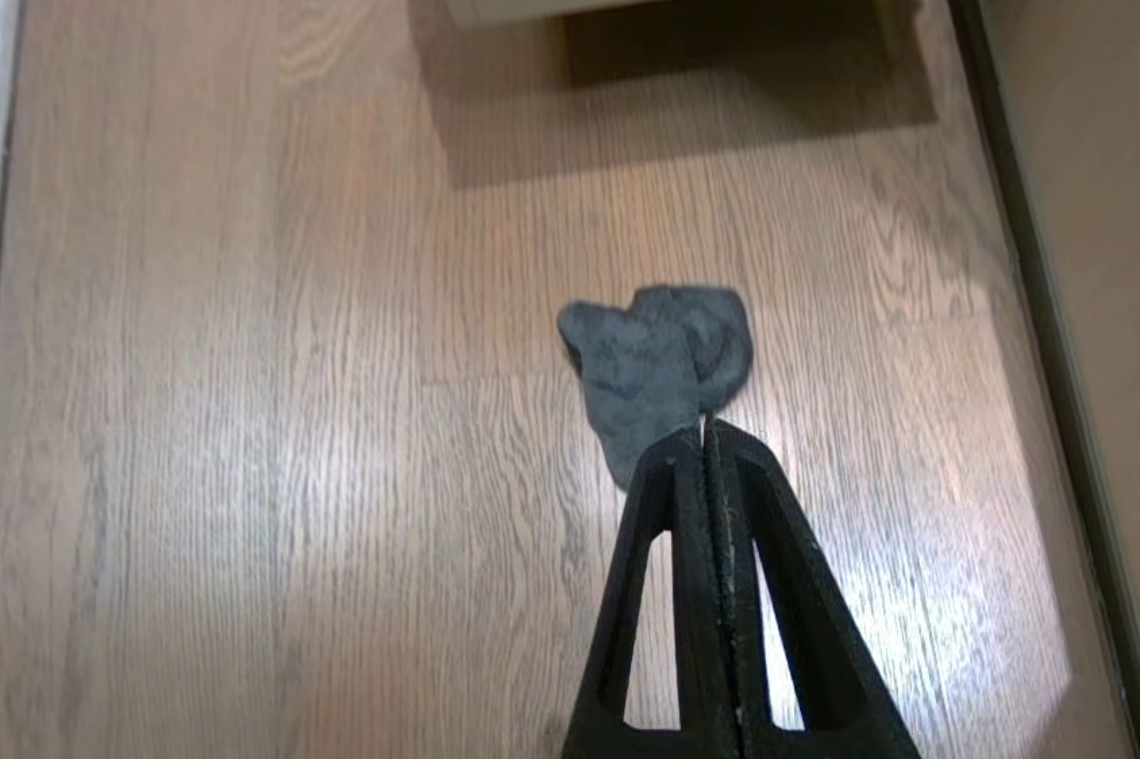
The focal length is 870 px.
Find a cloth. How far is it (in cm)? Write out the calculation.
Pixel: (651, 357)
Opposite edges: (584, 402), (752, 346)
Apparent size = √((752 - 584)² + (402 - 346)²) = 177 px
Real size ≈ 14.0 cm
Distance = focal length · real size / apparent size = 870 · 14.0 / 177 = 68.8 cm
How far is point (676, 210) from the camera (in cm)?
74.9
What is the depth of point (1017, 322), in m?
0.701
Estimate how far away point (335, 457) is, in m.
0.715
